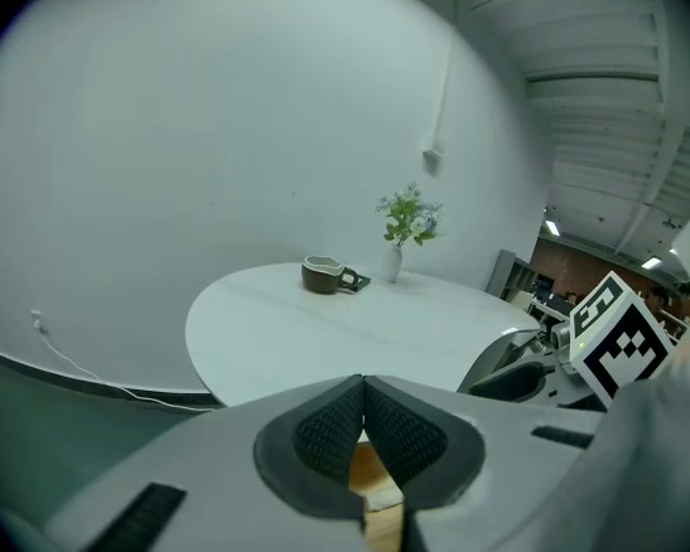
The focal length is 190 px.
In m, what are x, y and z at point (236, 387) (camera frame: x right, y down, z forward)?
(-0.115, 0.115, 0.168)

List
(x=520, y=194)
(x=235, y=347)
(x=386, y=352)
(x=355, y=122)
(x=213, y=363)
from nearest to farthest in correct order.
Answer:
1. (x=213, y=363)
2. (x=235, y=347)
3. (x=386, y=352)
4. (x=355, y=122)
5. (x=520, y=194)

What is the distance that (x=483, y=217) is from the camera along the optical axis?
3.363ft

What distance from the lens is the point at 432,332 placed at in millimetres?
367

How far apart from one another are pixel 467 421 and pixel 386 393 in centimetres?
3.6

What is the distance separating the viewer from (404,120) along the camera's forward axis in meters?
0.629

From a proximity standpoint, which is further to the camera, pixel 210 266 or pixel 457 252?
pixel 457 252

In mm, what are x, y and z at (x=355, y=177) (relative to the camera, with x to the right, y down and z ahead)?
(33, -360, 650)

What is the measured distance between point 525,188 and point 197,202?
85.92 inches

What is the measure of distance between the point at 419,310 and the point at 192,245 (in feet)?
2.301

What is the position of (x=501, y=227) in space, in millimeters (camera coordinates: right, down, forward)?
(1175, -383, 1161)

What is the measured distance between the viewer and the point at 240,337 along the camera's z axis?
0.243 m

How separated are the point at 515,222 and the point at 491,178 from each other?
0.632 meters

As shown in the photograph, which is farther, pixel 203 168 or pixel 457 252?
pixel 457 252

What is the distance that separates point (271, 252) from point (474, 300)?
0.798 metres

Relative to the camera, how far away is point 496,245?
1204 millimetres

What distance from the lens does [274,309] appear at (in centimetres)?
33.3

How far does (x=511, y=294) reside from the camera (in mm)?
1523

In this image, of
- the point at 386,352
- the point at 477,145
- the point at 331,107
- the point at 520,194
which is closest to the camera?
the point at 386,352

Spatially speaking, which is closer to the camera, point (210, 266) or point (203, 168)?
point (203, 168)

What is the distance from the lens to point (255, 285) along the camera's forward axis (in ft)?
1.328

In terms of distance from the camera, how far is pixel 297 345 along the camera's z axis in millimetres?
255

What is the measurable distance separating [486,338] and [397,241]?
0.393 meters
